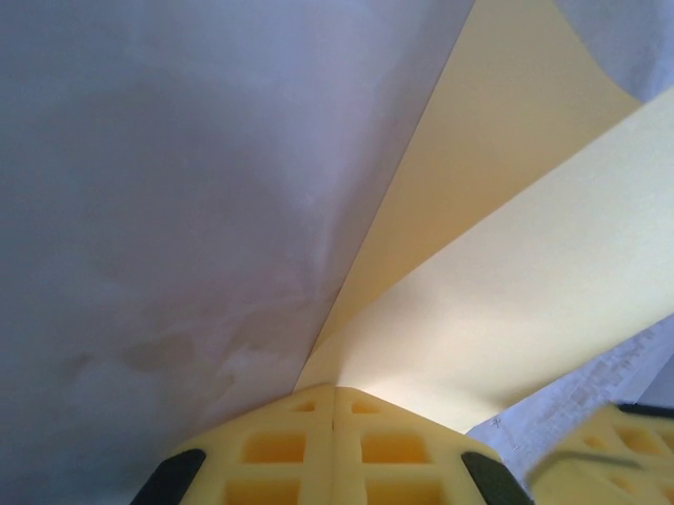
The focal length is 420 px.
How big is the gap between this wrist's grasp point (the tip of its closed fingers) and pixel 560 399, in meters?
0.210

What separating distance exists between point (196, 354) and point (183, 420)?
0.048ft

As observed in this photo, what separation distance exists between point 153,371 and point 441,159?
5.9 cm

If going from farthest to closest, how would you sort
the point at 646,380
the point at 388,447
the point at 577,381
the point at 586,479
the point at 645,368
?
1. the point at 646,380
2. the point at 645,368
3. the point at 577,381
4. the point at 586,479
5. the point at 388,447

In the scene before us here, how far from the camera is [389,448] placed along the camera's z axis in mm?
72

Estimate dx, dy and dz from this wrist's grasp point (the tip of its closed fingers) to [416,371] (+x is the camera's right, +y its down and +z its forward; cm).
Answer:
(2.0, -0.6, 0.6)

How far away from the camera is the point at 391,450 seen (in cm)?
7.2

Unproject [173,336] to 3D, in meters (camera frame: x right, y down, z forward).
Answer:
(-0.023, 0.012, 0.062)

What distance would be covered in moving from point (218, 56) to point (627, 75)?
0.106m

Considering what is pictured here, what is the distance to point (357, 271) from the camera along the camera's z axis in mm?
79

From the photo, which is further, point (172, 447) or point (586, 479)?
point (586, 479)

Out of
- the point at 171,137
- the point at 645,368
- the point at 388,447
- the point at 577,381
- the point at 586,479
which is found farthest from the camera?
the point at 645,368

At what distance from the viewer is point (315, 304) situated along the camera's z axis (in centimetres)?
7.6

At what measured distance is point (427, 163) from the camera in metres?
0.073

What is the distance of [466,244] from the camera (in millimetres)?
81

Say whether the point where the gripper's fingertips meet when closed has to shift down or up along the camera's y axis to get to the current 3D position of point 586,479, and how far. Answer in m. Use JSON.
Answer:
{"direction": "down", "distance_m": 0.021}

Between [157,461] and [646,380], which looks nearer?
[157,461]

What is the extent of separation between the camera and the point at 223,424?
0.078m

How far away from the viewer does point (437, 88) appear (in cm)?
6.8

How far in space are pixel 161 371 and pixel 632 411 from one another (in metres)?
0.137

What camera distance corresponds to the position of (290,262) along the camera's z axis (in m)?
0.068

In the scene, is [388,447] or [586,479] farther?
[586,479]

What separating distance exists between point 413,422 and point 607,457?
0.072 metres

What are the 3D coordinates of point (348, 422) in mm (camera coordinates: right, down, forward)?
(3, 29, 73)

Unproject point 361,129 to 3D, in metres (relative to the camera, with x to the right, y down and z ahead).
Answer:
(0.005, -0.019, 0.063)

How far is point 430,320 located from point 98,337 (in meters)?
0.063

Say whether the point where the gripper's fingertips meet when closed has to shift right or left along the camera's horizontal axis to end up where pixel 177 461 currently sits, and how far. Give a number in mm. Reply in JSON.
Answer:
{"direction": "left", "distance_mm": 23}
